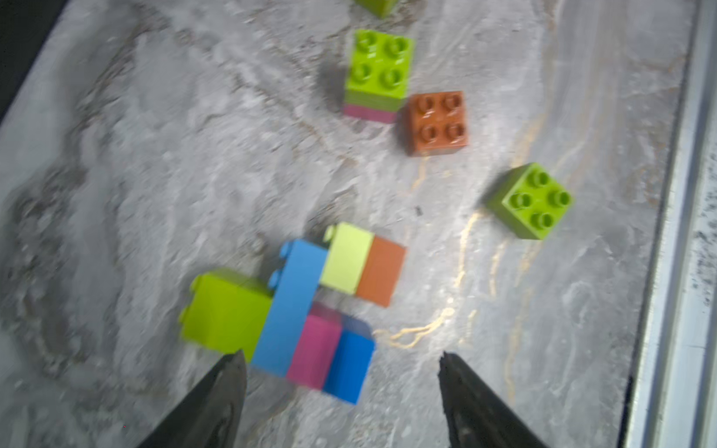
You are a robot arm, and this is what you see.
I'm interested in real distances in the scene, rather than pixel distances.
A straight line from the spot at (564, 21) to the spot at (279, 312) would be 10 inches long.
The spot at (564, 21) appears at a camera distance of 8 inches.
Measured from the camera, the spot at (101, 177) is 7 inches away.
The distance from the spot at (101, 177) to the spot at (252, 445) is 7 inches.
